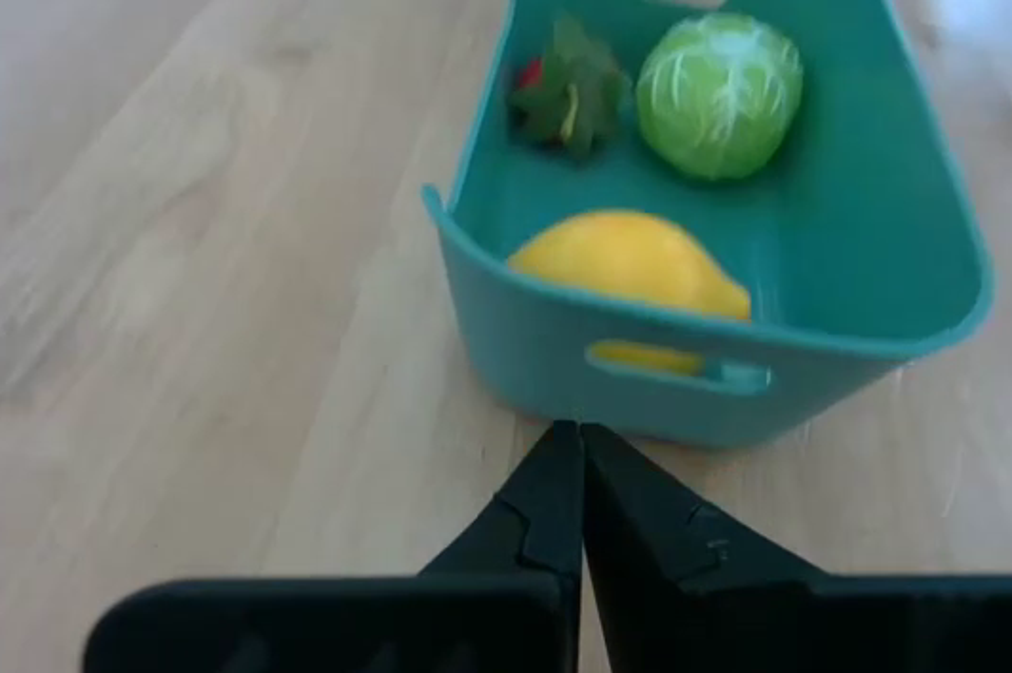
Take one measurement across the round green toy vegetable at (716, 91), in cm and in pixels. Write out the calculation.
True size ≈ 4.6 cm
Endpoints: (655, 51), (783, 136)
Size in pixels = √((783 - 655)² + (136 - 51)²) = 154 px
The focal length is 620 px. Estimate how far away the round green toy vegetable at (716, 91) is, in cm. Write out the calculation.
Distance from the camera = focal length × true size / size in pixels = 620 × 4.6 / 154 = 18.5 cm
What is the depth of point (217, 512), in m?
0.130
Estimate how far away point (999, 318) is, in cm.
18.7
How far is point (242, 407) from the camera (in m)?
0.144
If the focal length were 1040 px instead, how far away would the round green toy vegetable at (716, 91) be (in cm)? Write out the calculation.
Distance from the camera = focal length × true size / size in pixels = 1040 × 4.6 / 154 = 31.1 cm
